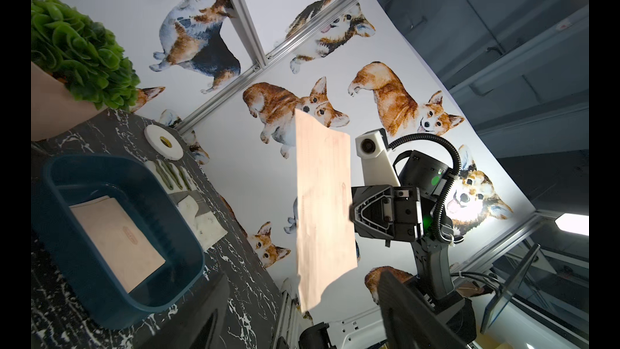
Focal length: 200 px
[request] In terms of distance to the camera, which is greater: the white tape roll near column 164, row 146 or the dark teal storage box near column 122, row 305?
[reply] white tape roll
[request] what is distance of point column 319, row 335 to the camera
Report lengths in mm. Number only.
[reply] 445
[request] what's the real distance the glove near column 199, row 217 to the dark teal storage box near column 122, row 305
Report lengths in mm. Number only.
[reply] 311
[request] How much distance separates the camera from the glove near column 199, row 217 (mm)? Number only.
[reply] 539
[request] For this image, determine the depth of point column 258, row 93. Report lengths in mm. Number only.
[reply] 794
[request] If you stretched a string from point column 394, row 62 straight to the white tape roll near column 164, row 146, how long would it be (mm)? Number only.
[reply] 870
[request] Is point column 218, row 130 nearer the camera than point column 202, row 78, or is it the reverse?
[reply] point column 202, row 78
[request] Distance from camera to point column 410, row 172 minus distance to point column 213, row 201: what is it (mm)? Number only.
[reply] -346
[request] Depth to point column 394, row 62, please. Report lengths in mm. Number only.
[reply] 776
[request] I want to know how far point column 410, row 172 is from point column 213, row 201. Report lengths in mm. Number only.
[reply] 606
